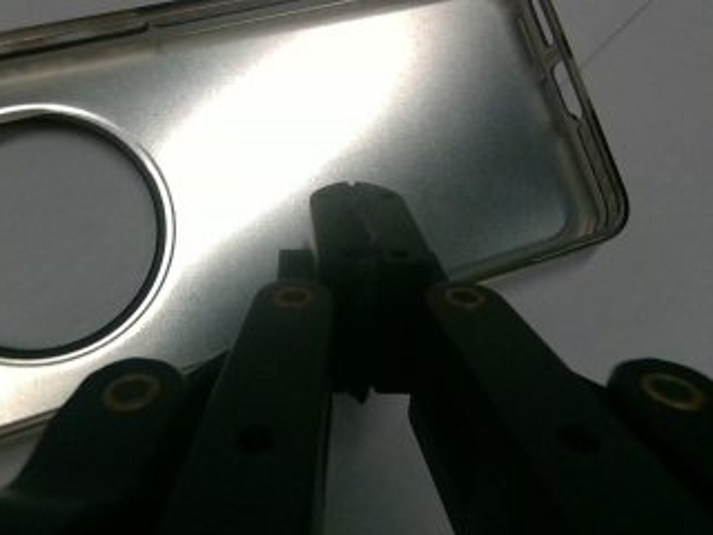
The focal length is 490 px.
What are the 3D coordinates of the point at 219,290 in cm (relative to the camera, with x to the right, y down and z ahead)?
(-3.1, 0.5, 10.5)

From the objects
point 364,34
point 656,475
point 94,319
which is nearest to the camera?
point 656,475

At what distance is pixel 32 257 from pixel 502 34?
126mm

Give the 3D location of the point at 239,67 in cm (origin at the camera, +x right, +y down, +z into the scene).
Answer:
(-2.8, -4.8, 11.3)

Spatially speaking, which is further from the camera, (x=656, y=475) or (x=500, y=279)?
(x=500, y=279)

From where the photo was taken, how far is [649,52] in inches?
5.35

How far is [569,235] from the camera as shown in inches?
4.86

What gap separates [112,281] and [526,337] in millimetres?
83

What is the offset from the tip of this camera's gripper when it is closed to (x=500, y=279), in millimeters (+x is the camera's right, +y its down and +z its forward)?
(38, 7, 11)

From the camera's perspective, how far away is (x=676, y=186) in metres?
0.131

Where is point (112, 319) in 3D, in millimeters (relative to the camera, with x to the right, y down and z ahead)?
(-52, 11, 100)

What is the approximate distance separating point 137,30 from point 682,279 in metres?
0.147

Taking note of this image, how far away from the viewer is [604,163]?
0.127 meters

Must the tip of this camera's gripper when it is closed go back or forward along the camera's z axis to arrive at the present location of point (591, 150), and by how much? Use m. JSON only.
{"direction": "forward", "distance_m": 0.020}

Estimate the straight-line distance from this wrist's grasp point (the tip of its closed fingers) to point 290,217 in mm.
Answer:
14

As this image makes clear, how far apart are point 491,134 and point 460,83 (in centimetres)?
1.5

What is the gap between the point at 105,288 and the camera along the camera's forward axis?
0.100 metres

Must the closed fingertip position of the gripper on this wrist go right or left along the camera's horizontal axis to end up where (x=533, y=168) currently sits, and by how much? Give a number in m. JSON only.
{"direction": "right", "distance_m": 0.048}

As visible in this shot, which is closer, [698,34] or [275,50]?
[275,50]

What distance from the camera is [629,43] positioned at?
5.32 inches

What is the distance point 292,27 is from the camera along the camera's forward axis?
117mm

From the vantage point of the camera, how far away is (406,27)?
0.123 metres

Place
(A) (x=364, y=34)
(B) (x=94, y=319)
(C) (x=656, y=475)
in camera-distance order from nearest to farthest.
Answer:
(C) (x=656, y=475), (B) (x=94, y=319), (A) (x=364, y=34)

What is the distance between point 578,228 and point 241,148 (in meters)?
0.085

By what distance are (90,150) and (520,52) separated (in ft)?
0.358

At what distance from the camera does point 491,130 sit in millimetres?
124

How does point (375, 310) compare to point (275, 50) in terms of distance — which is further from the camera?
point (275, 50)
